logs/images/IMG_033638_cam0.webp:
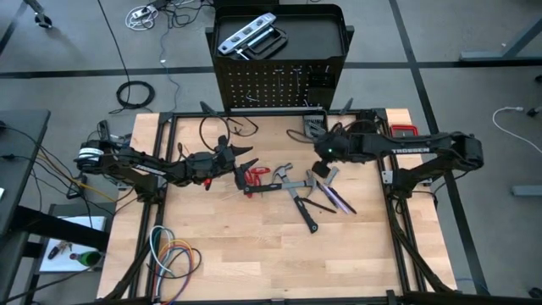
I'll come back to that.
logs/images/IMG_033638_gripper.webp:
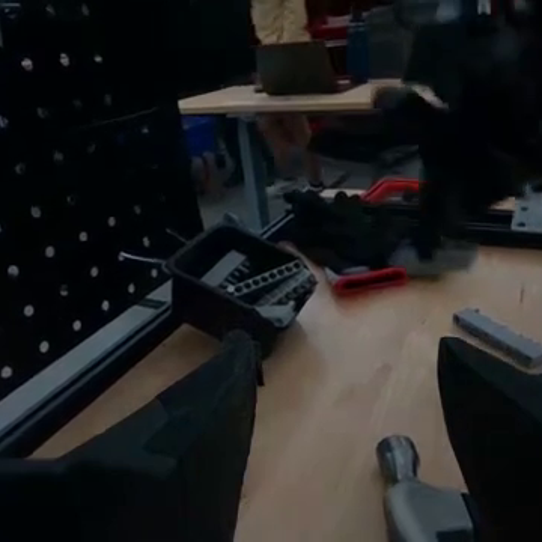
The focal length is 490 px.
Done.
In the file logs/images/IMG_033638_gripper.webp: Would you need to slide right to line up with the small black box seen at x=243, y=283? no
